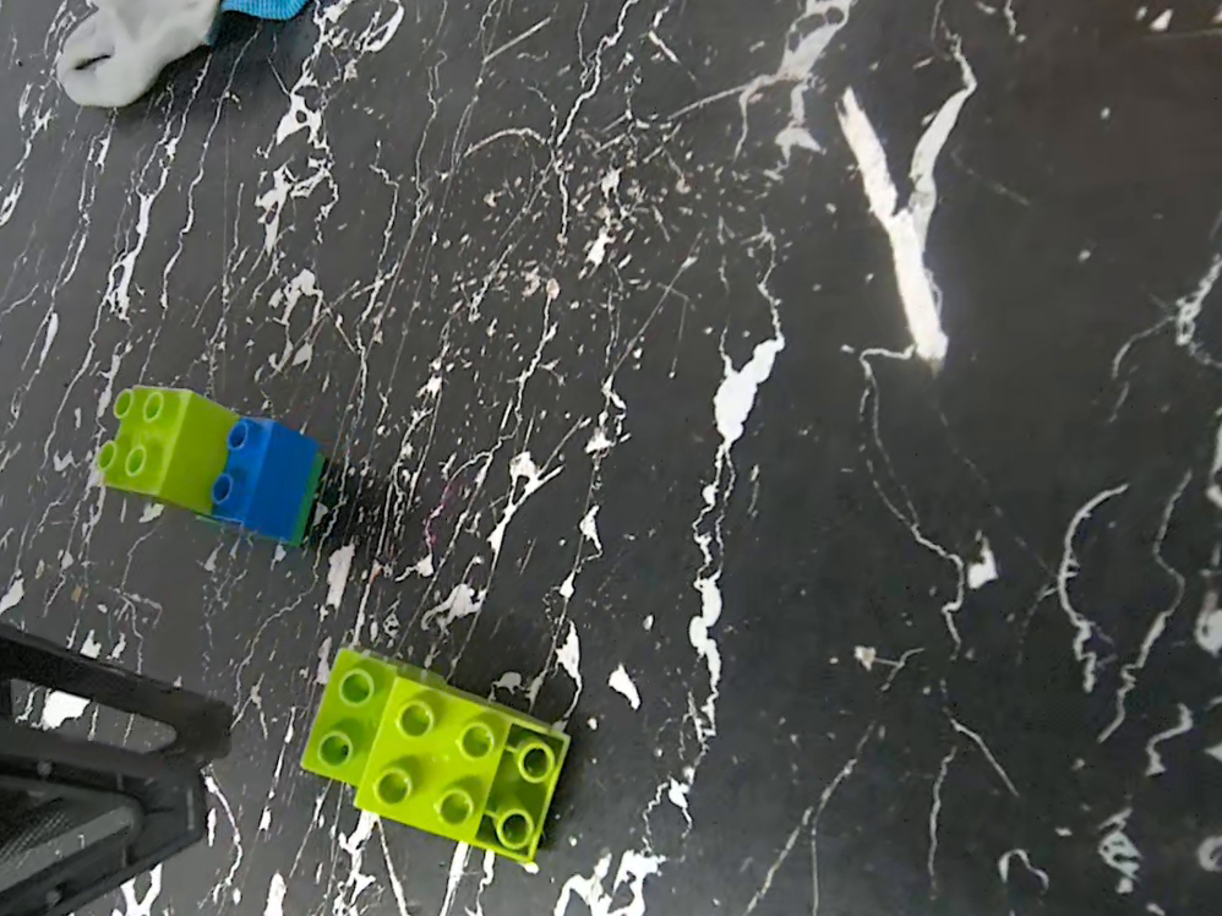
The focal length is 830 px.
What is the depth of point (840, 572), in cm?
19.6
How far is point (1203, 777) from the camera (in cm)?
15.3
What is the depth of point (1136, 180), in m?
0.183
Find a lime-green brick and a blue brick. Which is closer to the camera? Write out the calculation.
Lime-green brick: at (448, 762), depth ~ 20.1 cm
Blue brick: at (261, 491), depth ~ 25.6 cm
Comparison: 20.1 < 25.6
Closer to the camera: lime-green brick
